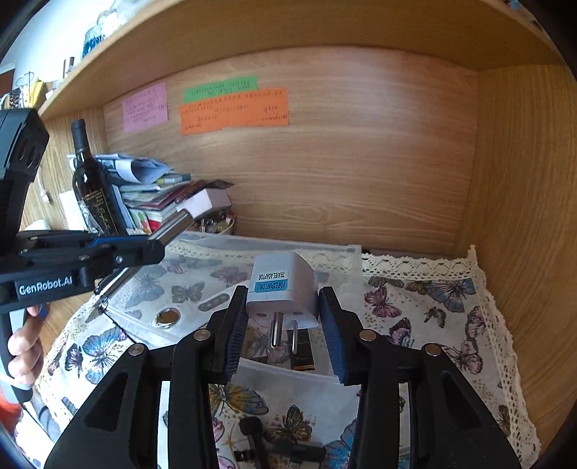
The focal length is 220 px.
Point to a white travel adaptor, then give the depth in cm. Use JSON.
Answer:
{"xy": [281, 289], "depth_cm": 9.6}

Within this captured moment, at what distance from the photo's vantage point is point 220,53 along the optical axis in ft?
0.828

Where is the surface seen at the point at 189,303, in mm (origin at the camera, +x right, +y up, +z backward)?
(-126, -87, -273)

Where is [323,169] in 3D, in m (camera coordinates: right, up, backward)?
(0.065, 0.112, -0.339)

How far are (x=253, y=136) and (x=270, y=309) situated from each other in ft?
1.034

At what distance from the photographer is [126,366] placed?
53 millimetres

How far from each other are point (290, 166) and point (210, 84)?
0.670ft

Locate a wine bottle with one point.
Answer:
(92, 184)

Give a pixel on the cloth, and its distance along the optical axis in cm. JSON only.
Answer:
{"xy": [433, 325], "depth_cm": 21.0}

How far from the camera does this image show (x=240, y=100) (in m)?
0.306

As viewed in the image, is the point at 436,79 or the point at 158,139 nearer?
the point at 436,79

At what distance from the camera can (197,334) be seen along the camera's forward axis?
0.074 metres

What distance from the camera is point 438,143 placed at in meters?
0.259

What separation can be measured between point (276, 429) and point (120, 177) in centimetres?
42.1

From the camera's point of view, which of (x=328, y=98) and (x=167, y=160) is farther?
(x=167, y=160)

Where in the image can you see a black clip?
(260,437)

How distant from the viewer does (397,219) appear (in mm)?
346

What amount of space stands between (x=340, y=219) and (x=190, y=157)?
0.301 metres

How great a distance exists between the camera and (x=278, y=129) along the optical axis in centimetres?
32.2

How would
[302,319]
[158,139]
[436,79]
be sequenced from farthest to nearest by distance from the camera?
1. [158,139]
2. [436,79]
3. [302,319]

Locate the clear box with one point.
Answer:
[307,375]

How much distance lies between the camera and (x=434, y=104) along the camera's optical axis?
0.231m

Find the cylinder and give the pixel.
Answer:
[173,226]
